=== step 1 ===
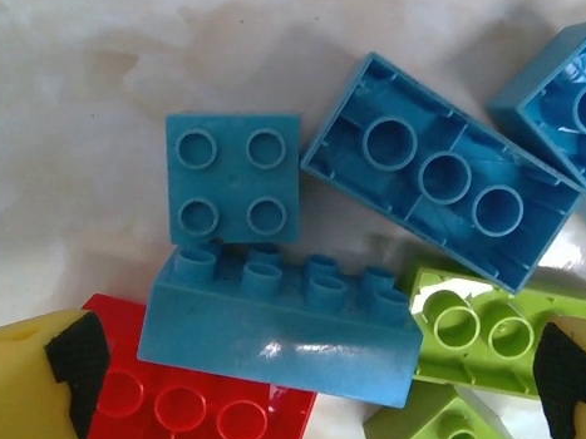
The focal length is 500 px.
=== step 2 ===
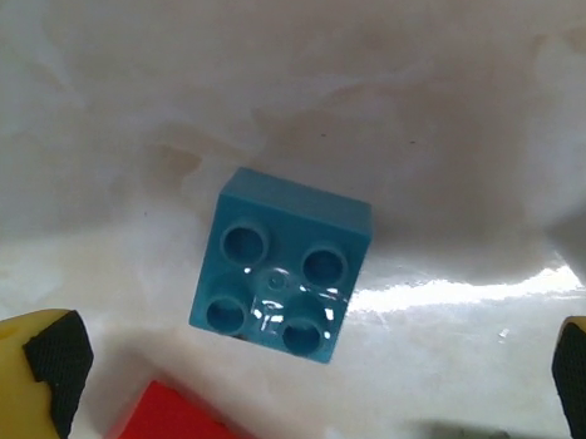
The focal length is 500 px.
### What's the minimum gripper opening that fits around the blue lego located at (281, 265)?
3.1 centimeters.

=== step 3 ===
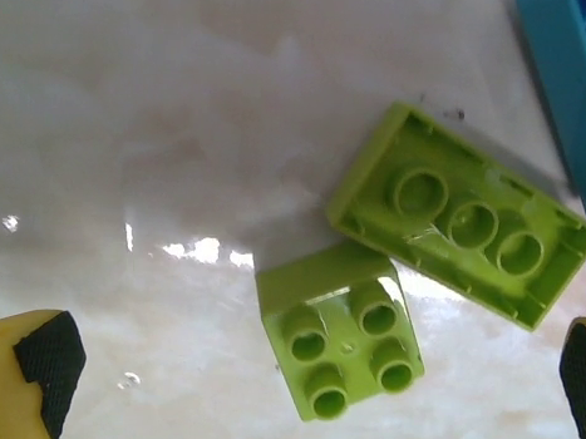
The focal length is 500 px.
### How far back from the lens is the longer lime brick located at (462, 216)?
12.1 centimeters.

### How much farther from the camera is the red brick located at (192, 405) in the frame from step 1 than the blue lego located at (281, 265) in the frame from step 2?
2.4 centimeters.

